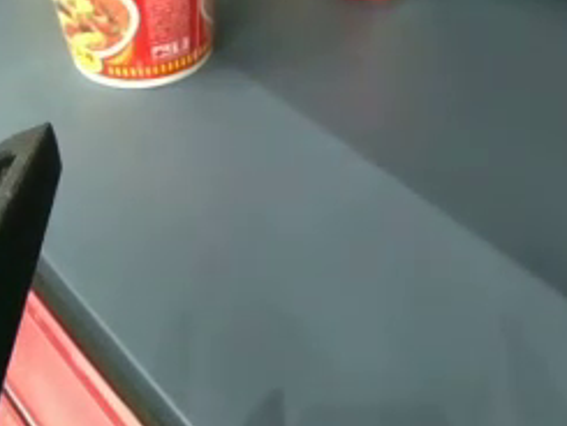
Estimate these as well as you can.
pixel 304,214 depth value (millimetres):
292
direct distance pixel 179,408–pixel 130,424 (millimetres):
16
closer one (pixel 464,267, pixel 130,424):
pixel 130,424
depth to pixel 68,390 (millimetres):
261
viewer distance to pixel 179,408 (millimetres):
238
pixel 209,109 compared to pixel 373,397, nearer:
pixel 373,397
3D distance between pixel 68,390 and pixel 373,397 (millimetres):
103
